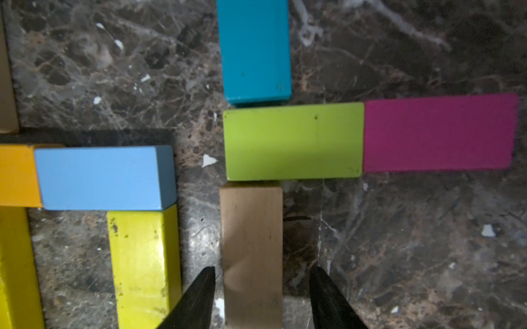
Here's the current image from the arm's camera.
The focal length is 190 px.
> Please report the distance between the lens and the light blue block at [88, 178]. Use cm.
~8.8 cm
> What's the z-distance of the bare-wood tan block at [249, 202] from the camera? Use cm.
~8.6 cm
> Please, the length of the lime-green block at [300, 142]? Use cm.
~6.0 cm
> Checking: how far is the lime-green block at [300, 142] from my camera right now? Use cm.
~8.1 cm
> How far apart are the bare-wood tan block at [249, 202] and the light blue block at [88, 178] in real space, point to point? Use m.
~0.078 m
